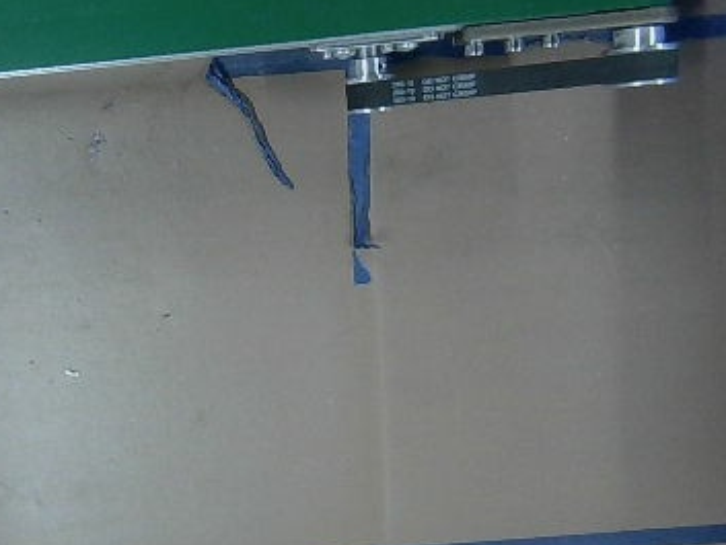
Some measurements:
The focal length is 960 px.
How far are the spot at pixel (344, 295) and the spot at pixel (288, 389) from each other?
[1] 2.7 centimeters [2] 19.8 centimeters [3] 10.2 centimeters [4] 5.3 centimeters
4
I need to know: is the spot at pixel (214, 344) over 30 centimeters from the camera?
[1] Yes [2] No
1
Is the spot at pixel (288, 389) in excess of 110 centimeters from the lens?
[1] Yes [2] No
2
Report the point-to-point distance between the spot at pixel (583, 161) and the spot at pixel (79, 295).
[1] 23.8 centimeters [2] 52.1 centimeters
1
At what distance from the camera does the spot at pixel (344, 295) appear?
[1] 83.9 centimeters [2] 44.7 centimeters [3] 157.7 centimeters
2
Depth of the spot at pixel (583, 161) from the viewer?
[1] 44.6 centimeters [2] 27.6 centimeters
1
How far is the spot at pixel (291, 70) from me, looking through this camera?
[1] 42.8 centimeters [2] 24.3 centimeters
1
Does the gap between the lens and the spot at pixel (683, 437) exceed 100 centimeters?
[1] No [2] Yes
1
